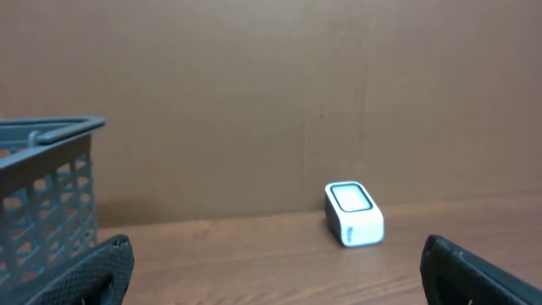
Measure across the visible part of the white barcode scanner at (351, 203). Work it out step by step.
True span ≈ 13.6 cm
Endpoints: (347, 181), (360, 244)
Span in pixels = √((360 − 347)² + (244 − 181)²) = 64 px
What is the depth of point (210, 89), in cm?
59.1
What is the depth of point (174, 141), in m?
0.611
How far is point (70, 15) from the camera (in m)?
0.527
